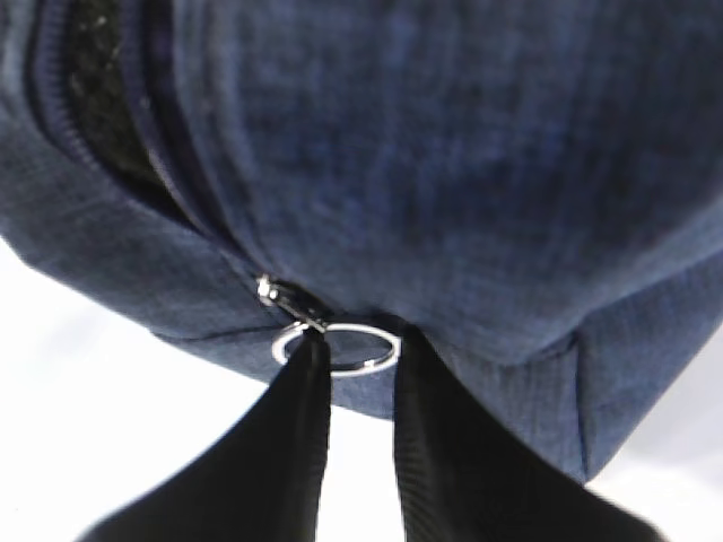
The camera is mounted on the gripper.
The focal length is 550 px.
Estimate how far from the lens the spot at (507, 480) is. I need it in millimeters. 67
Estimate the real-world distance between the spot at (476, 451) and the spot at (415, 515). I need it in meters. 0.024
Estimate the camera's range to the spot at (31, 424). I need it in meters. 0.271
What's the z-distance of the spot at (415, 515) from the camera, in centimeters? 9.0
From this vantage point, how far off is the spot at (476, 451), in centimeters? 7.4
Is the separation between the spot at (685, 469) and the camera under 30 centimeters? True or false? True.
